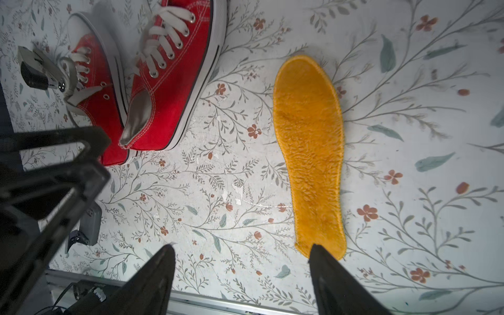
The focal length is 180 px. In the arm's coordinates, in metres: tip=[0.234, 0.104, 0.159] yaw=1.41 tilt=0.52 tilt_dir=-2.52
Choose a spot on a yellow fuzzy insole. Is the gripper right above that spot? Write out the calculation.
Yellow fuzzy insole: pixel (307, 110)
Where the gripper would land: (288, 183)
Gap right in the picture ≈ 0.021 m
Gap up in the picture ≈ 0.085 m
Picture right, in the arm's axes = (cos(yaw), sin(yaw)) = (cos(1.41), sin(1.41)) = (0.160, 0.987)
Picture up, in the arm's axes = (-sin(yaw), cos(yaw)) = (-0.987, 0.160)
Move = gap right × picture right + gap up × picture up = 0.021 × (0.160, 0.987) + 0.085 × (-0.987, 0.160) = (-0.081, 0.034) m
New position = tip + move = (0.234, 0.104) + (-0.081, 0.034) = (0.153, 0.138) m
Length of the move = √((-0.081)² + 0.034²) = 0.088 m
Lined up (within 0.02 m)? 0.088 ≥ 0.02, so no
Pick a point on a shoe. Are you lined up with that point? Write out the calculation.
Shoe: pixel (182, 47)
Where the gripper would land: (288, 183)
Gap right in the picture ≈ -0.124 m
Gap up in the picture ≈ 0.159 m
Picture right, in the arm's axes = (cos(yaw), sin(yaw)) = (cos(1.41), sin(1.41)) = (0.160, 0.987)
Picture up, in the arm's axes = (-sin(yaw), cos(yaw)) = (-0.987, 0.160)
Move = gap right × picture right + gap up × picture up = -0.124 × (0.160, 0.987) + 0.159 × (-0.987, 0.160) = (-0.177, -0.097) m
New position = tip + move = (0.234, 0.104) + (-0.177, -0.097) = (0.057, 0.007) m
Length of the move = √((-0.177)² + (-0.097)²) = 0.202 m
Lined up (within 0.02 m)? 0.202 ≥ 0.02, so no
